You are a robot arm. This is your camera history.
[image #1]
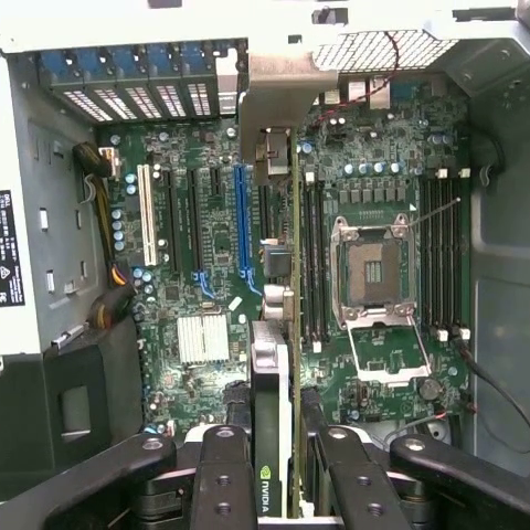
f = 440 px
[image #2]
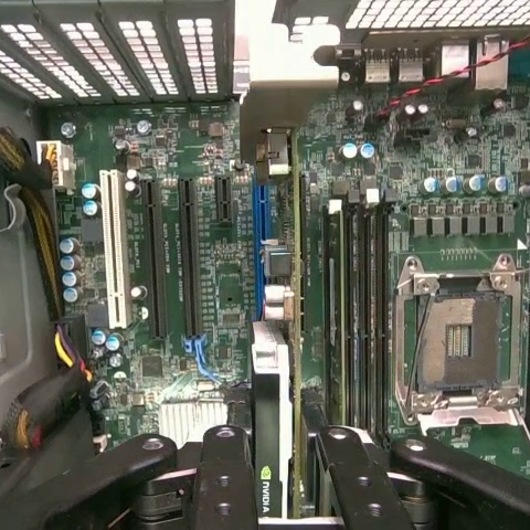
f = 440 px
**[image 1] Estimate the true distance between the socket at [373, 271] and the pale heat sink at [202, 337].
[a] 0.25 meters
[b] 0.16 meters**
b

